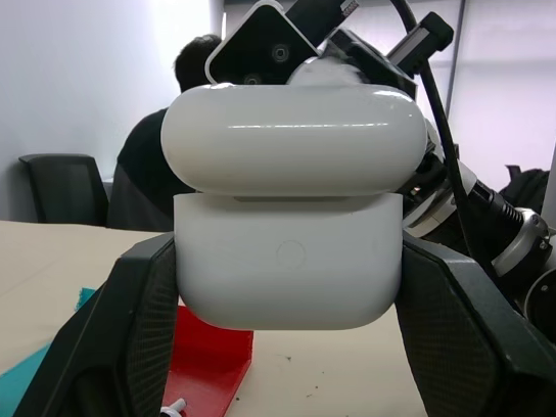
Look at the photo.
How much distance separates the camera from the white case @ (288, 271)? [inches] 3.4 in from the camera.
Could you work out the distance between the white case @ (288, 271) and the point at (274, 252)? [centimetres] Around 0.5 cm, point to point.
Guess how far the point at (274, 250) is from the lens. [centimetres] I'd estimate 8.6 cm.
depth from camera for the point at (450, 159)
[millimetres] Estimated at 204 mm.
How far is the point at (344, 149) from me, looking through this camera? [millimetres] 79 mm or so.
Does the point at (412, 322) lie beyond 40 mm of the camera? yes
